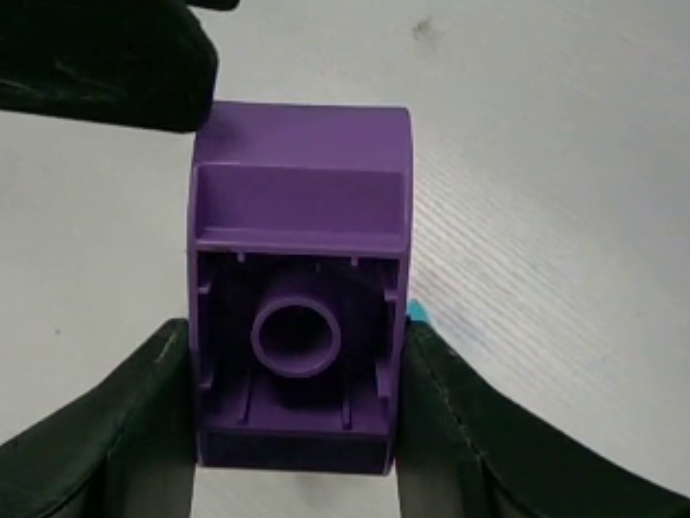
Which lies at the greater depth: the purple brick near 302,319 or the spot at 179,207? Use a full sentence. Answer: Given the purple brick near 302,319 and the spot at 179,207, the farther one from the lens is the spot at 179,207.
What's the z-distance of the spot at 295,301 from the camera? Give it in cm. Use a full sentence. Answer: The spot at 295,301 has a depth from the camera of 12.3 centimeters.
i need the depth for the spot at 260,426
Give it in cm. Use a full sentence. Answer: In this image, the depth of the spot at 260,426 is roughly 13.2 centimeters.
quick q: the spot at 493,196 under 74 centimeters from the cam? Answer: Yep.
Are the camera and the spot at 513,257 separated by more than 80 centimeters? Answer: Nope.
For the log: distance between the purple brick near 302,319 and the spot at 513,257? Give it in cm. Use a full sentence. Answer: Measured in 3D, the distance from the purple brick near 302,319 to the spot at 513,257 is 26.8 centimeters.
